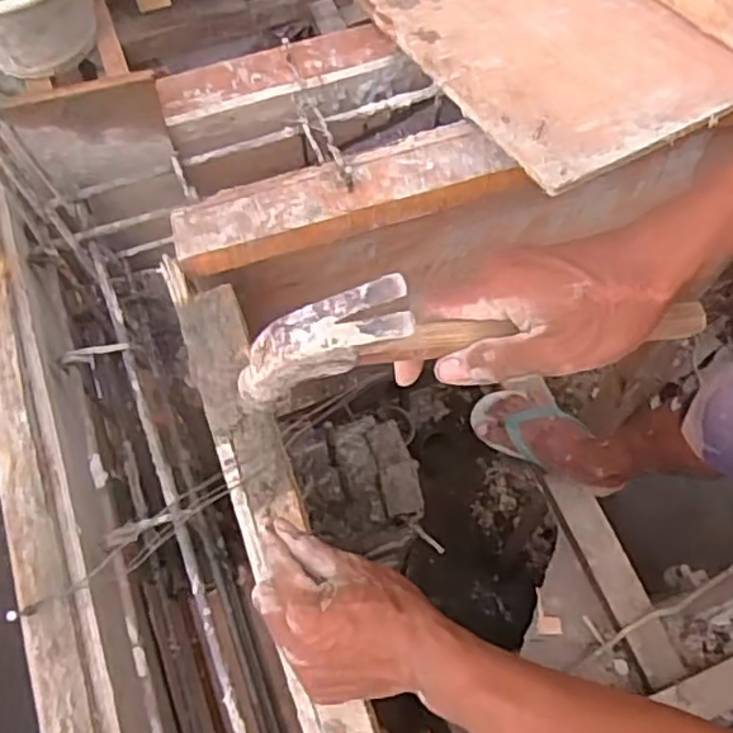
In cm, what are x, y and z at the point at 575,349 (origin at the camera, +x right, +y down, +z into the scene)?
(10.4, -0.9, 36.3)

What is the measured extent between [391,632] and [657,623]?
828 mm

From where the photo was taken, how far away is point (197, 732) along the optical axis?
63.7 cm

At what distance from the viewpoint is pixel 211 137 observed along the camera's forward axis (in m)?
0.741

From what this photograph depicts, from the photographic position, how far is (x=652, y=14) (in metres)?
0.738

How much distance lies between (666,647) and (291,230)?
881mm

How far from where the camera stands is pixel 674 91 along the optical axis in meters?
0.657

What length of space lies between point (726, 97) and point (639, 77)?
7.6 cm

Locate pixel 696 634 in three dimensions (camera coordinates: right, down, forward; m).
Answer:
(0.507, 0.412, 1.133)

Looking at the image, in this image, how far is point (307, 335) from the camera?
328 mm

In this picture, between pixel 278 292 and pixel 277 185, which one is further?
pixel 278 292

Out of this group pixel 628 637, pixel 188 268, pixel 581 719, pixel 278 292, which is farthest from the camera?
pixel 628 637

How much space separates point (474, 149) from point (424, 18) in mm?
159

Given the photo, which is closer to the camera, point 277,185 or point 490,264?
point 277,185

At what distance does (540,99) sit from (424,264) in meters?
0.250

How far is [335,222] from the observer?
65.9cm

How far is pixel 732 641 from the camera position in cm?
113.0

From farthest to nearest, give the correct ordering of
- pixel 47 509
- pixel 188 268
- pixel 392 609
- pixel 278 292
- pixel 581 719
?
pixel 278 292 > pixel 188 268 > pixel 47 509 > pixel 392 609 > pixel 581 719

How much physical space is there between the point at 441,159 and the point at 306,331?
40.7 cm

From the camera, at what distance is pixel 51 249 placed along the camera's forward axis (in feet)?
2.169

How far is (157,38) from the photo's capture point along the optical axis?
1.583m

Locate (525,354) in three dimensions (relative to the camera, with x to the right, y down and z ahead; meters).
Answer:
(0.081, -0.006, 0.369)

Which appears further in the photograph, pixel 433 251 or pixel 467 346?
pixel 433 251
